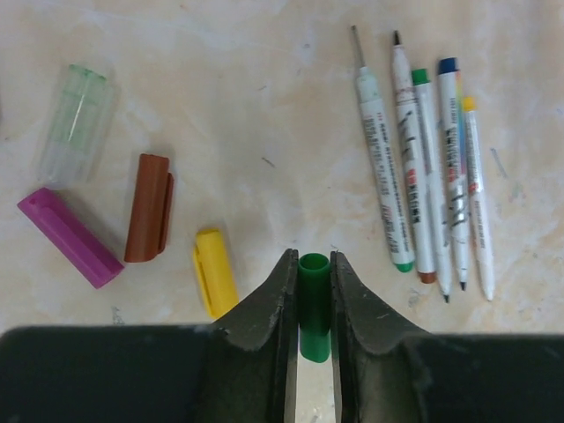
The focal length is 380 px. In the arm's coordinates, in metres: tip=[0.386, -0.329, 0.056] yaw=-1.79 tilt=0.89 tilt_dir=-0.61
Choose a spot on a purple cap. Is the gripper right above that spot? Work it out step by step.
Purple cap: pixel (43, 207)
Spot straight below the gripper: (283, 247)
Error right in the picture ≈ -0.093 m
Error up in the picture ≈ 0.021 m
Picture right, in the arm's axes = (cos(yaw), sin(yaw)) = (cos(-1.79), sin(-1.79)) = (-0.217, -0.976)
Picture up, in the arm's axes = (-sin(yaw), cos(yaw)) = (0.976, -0.217)
Move = error right × picture right + error up × picture up = -0.093 × (-0.217, -0.976) + 0.021 × (0.976, -0.217) = (0.041, 0.086) m
Goal = tip + move = (0.386, -0.329) + (0.041, 0.086) = (0.427, -0.243) m
Distance to move = √(0.041² + 0.086²) = 0.095 m
Lined up (within 0.02 m)? 0.095 ≥ 0.02, so no
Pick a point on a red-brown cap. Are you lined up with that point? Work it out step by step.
Red-brown cap: pixel (146, 231)
Spot straight below the gripper: (283, 247)
Error right in the picture ≈ -0.060 m
Error up in the picture ≈ 0.012 m
Picture right, in the arm's axes = (cos(yaw), sin(yaw)) = (cos(-1.79), sin(-1.79)) = (-0.217, -0.976)
Picture up, in the arm's axes = (-sin(yaw), cos(yaw)) = (0.976, -0.217)
Move = error right × picture right + error up × picture up = -0.060 × (-0.217, -0.976) + 0.012 × (0.976, -0.217) = (0.025, 0.056) m
Goal = tip + move = (0.386, -0.329) + (0.025, 0.056) = (0.411, -0.273) m
Distance to move = √(0.025² + 0.056²) = 0.061 m
Lined up (within 0.02 m)? 0.061 ≥ 0.02, so no
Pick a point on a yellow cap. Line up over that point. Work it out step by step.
Yellow cap: pixel (209, 253)
Spot straight below the gripper: (283, 247)
Error right in the picture ≈ -0.036 m
Error up in the picture ≈ 0.001 m
Picture right, in the arm's axes = (cos(yaw), sin(yaw)) = (cos(-1.79), sin(-1.79)) = (-0.217, -0.976)
Picture up, in the arm's axes = (-sin(yaw), cos(yaw)) = (0.976, -0.217)
Move = error right × picture right + error up × picture up = -0.036 × (-0.217, -0.976) + 0.001 × (0.976, -0.217) = (0.009, 0.035) m
Goal = tip + move = (0.386, -0.329) + (0.009, 0.035) = (0.395, -0.294) m
Distance to move = √(0.009² + 0.035²) = 0.036 m
Already lined up (within 0.02 m)? 0.036 ≥ 0.02, so no
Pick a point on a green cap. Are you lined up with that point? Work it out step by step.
Green cap: pixel (419, 75)
Spot straight below the gripper: (283, 247)
Error right in the picture ≈ 0.070 m
Error up in the picture ≈ 0.086 m
Picture right, in the arm's axes = (cos(yaw), sin(yaw)) = (cos(-1.79), sin(-1.79)) = (-0.217, -0.976)
Picture up, in the arm's axes = (-sin(yaw), cos(yaw)) = (0.976, -0.217)
Move = error right × picture right + error up × picture up = 0.070 × (-0.217, -0.976) + 0.086 × (0.976, -0.217) = (0.069, -0.087) m
Goal = tip + move = (0.386, -0.329) + (0.069, -0.087) = (0.455, -0.416) m
Distance to move = √(0.069² + (-0.087)²) = 0.111 m
Lined up (within 0.02 m)? 0.111 ≥ 0.02, so no
